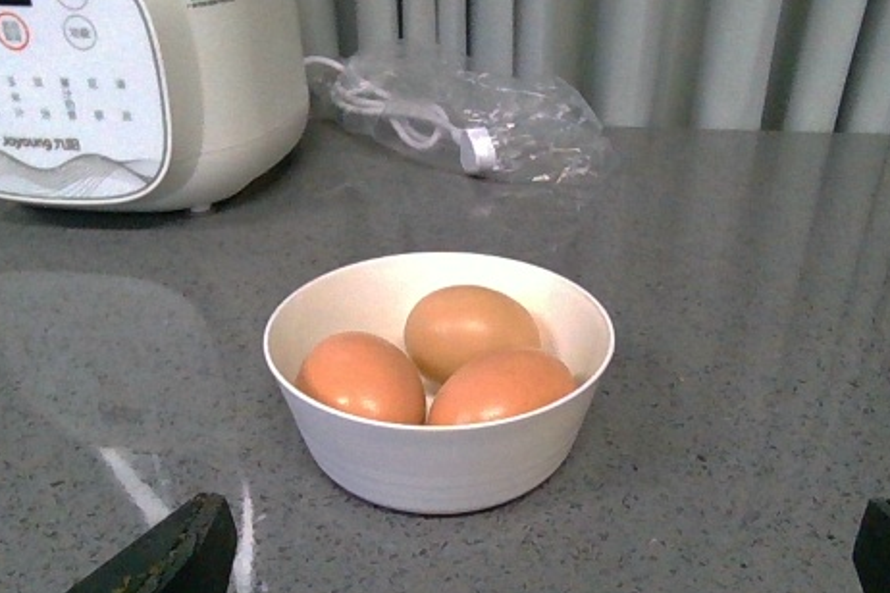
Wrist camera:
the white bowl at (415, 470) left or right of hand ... Left.
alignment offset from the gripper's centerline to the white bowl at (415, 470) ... Left 0.025 m and down 0.077 m.
